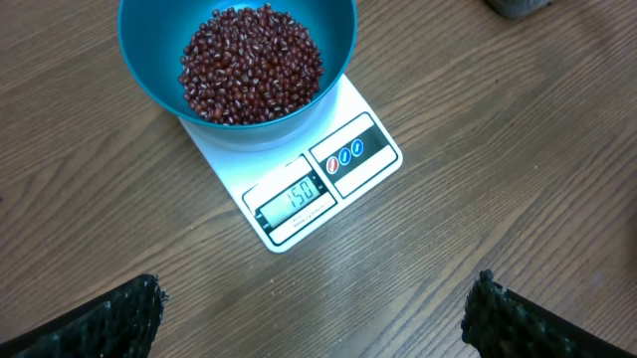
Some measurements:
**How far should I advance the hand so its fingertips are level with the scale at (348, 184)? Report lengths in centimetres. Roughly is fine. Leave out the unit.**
20

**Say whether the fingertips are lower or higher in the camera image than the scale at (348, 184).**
lower

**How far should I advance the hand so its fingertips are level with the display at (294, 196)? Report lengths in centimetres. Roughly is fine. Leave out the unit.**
19

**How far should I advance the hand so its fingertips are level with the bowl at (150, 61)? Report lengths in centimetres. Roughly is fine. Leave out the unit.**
19

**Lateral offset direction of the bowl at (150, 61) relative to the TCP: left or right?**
left

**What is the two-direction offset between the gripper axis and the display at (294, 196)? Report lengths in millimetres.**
23 left, 70 down

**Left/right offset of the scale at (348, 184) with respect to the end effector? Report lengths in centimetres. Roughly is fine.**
3 right

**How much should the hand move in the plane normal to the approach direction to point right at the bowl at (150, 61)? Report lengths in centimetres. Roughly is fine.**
13 left, 5 up

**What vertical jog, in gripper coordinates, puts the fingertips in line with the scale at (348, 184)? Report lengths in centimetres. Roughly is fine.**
6 down

